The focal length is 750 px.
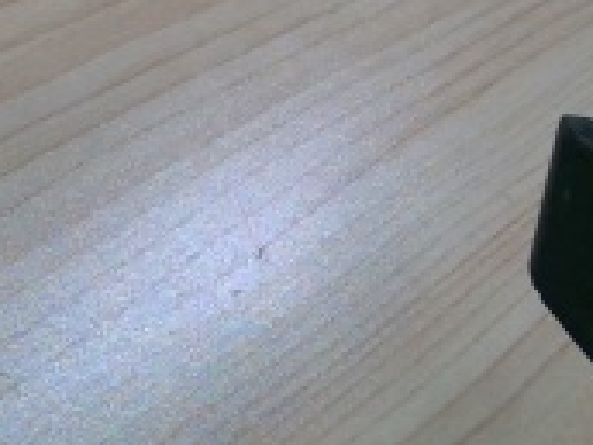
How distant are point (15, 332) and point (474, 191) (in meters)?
0.095

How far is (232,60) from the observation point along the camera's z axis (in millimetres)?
160

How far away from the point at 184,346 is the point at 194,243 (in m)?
0.020

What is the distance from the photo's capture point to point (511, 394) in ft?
0.450

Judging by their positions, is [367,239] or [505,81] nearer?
[367,239]

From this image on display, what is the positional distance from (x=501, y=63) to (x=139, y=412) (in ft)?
0.394

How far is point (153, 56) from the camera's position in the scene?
154 millimetres

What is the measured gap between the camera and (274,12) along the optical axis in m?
0.172

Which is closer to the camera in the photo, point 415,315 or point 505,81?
point 415,315

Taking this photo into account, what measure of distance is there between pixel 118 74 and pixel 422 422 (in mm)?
86

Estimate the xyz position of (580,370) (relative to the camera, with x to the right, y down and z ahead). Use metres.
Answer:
(0.049, 0.026, 0.144)

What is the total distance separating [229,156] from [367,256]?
0.106ft

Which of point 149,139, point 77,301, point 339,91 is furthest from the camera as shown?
point 339,91

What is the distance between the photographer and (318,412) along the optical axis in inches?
4.91

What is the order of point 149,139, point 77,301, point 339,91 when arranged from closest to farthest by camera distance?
1. point 77,301
2. point 149,139
3. point 339,91

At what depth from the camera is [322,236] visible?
143 millimetres

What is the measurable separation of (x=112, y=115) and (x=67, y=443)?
63 mm

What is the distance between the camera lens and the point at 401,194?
0.154 metres

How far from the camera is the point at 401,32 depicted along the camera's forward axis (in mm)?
180

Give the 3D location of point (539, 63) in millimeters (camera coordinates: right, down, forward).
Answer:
(57, -38, 188)

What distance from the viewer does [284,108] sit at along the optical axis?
0.157 m

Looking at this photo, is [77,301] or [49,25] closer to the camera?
[77,301]

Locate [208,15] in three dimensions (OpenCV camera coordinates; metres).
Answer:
(-0.020, -0.047, 0.165)
